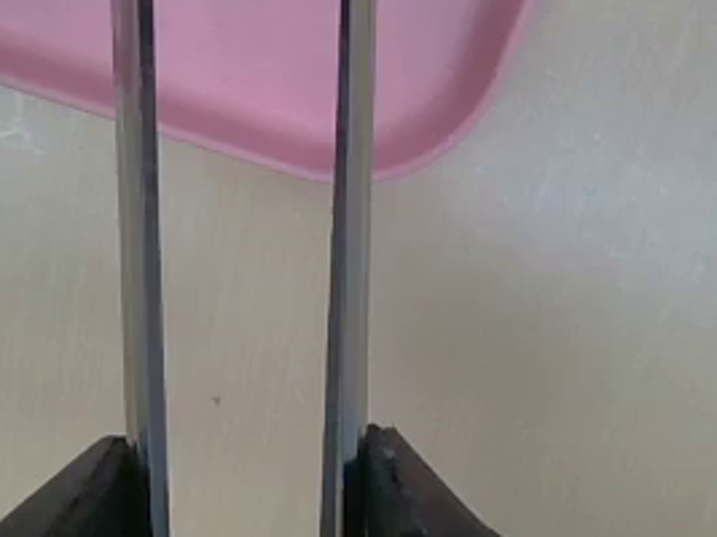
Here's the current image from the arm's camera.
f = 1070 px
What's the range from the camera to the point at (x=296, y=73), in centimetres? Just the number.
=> 23.2
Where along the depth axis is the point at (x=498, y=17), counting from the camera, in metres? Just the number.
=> 0.228
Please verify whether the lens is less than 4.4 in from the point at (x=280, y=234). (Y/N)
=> N
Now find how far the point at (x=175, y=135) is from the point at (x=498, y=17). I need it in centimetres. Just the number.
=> 7.3
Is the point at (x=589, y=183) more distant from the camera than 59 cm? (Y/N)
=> N
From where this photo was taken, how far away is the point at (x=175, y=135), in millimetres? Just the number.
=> 230
